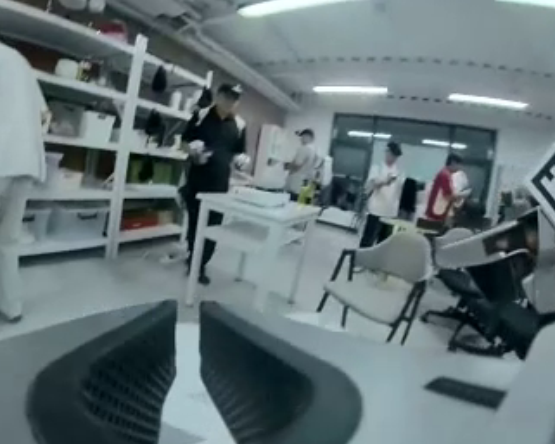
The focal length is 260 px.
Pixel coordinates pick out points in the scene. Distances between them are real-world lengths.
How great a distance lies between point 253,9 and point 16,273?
285.5 cm

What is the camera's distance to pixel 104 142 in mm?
1674

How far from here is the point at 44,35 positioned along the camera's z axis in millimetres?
1144

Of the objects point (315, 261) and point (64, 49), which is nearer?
point (64, 49)

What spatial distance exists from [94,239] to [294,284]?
67.12 inches

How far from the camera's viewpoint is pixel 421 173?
558.2 centimetres

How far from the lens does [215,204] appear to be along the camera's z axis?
5.165 ft

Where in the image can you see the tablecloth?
(192, 429)

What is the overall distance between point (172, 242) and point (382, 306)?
7.149ft

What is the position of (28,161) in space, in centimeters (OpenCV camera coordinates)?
(-99.2, -22.2, 71.9)

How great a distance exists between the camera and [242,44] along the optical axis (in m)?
3.545

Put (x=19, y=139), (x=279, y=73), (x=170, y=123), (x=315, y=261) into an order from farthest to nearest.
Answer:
1. (x=279, y=73)
2. (x=315, y=261)
3. (x=170, y=123)
4. (x=19, y=139)

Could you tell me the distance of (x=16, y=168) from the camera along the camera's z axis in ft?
2.225

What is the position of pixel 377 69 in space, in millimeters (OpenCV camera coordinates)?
(1684, -2249, 3772)

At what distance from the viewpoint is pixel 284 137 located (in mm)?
5548

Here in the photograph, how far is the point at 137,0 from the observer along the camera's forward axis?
5.895 feet

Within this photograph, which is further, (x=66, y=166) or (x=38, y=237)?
(x=66, y=166)

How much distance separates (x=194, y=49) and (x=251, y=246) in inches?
117.49
